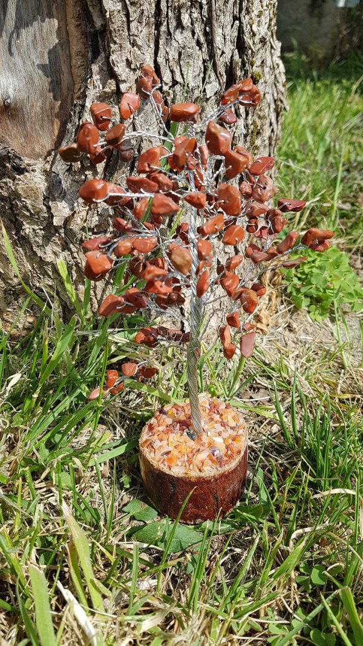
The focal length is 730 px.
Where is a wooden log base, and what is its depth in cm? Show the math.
Position in the image: (194, 460)
Edge pixels: (181, 520), (207, 396)
Size in pixels = √((207 − 181)² + (520 − 396)²) = 127 px
Physical size ≈ 7.8 cm
Distance from the camera = focal length × physical size / size in pixels = 730 × 7.8 / 127 = 44.8 cm
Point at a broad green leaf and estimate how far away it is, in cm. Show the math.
Position in the image: (163, 533)
Edge pixels: (130, 532), (201, 539)
Size in pixels = √((201 − 130)² + (539 − 532)²) = 71 px
Physical size ≈ 4.3 cm
Distance from the camera = focal length × physical size / size in pixels = 730 × 4.3 / 71 = 44.2 cm
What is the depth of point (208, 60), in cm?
47.7
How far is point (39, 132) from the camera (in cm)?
47.7
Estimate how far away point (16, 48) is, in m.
0.451
